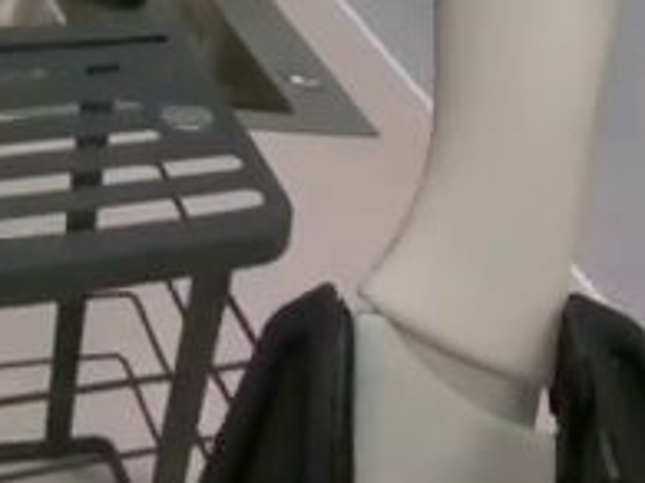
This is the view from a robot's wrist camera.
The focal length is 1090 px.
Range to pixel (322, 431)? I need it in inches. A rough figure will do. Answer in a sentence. Pixel (322, 431) appears at a camera distance of 4 inches.
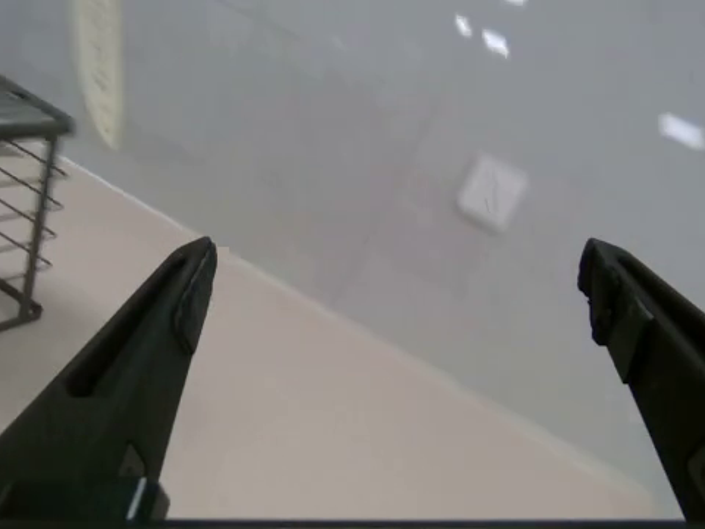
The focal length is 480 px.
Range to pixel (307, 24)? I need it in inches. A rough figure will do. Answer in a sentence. Pixel (307, 24) appears at a camera distance of 30 inches.
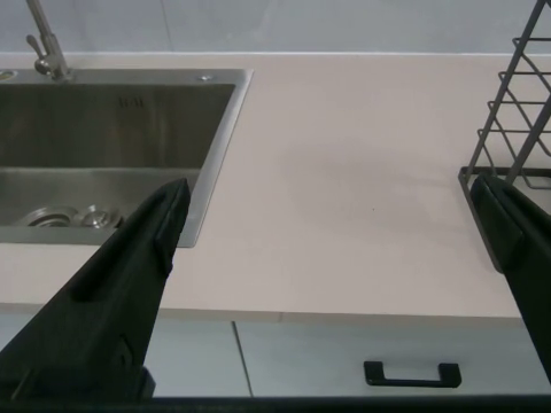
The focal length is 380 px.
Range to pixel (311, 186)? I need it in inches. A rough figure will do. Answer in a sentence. Pixel (311, 186) appears at a camera distance of 17 inches.
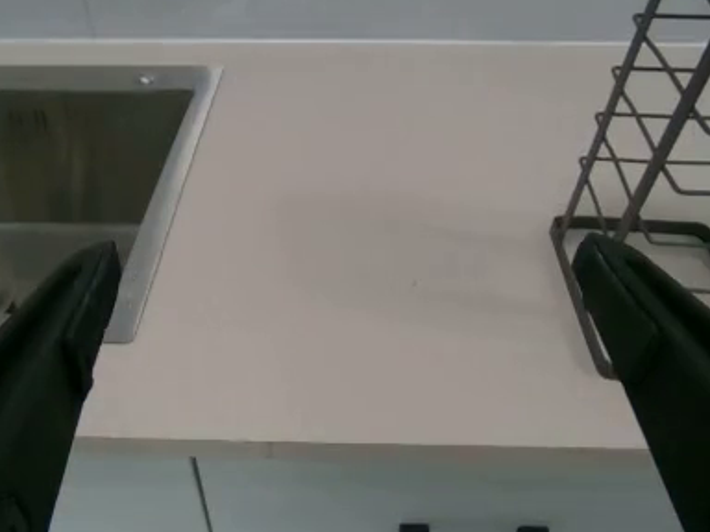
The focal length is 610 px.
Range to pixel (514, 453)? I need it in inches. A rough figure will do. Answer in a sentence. Pixel (514, 453) appears at a camera distance of 13 inches.
